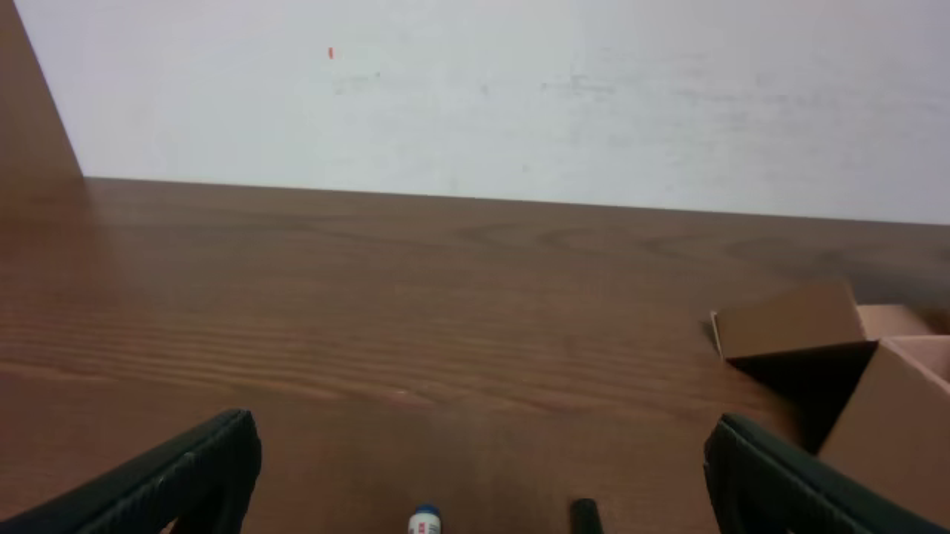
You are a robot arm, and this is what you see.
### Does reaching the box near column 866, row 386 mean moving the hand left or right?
right

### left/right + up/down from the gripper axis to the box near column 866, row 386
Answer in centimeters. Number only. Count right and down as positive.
[19.6, 8.8]

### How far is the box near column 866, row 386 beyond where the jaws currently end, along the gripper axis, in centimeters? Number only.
12.0

